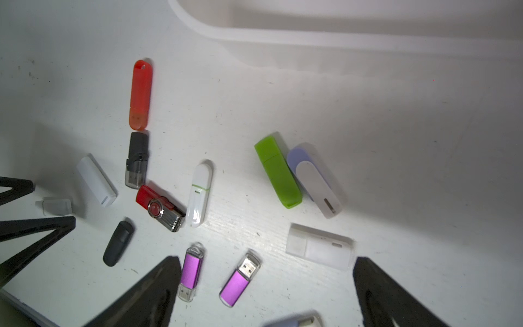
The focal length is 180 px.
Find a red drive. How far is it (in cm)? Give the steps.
Position in the image: (162, 210)
Edge pixels: (137, 191), (180, 223)
Apparent span = sqrt((180 - 137)^2 + (223 - 191)^2) = 54 px
Physical span: about 5.3 cm
Depth = focal length * physical span / apparent span = 180 * 5.3 / 54 = 17.7 cm
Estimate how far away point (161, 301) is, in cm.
8.2
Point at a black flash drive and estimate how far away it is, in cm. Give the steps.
Position in the image: (120, 237)
Edge pixels: (106, 264), (129, 222)
Apparent span = sqrt((129 - 106)^2 + (264 - 222)^2) = 48 px
Physical span: about 5.2 cm
Depth = focal length * physical span / apparent span = 180 * 5.2 / 48 = 19.5 cm
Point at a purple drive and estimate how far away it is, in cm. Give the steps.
Position in the image: (249, 266)
Edge pixels: (223, 303), (255, 257)
Apparent span = sqrt((255 - 223)^2 + (303 - 257)^2) = 56 px
Physical span: about 5.2 cm
Depth = focal length * physical span / apparent span = 180 * 5.2 / 56 = 16.7 cm
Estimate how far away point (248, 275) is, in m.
0.165
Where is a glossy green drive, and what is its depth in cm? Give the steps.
Position in the image: (269, 153)
Edge pixels: (268, 177), (288, 167)
Apparent span = sqrt((288 - 268)^2 + (177 - 167)^2) = 22 px
Physical span: about 1.7 cm
Depth = focal length * physical span / apparent span = 180 * 1.7 / 22 = 13.9 cm
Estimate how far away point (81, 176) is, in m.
0.211
